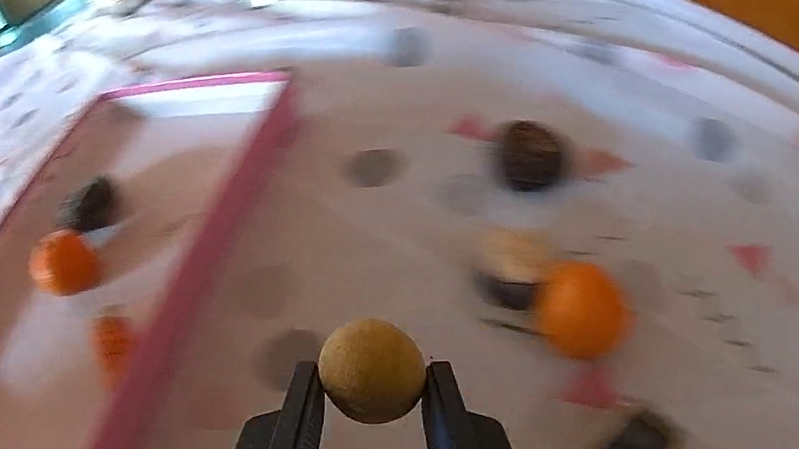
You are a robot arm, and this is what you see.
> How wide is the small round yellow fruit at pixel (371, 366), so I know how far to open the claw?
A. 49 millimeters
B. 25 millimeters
B
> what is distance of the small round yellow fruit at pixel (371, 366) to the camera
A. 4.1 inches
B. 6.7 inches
A
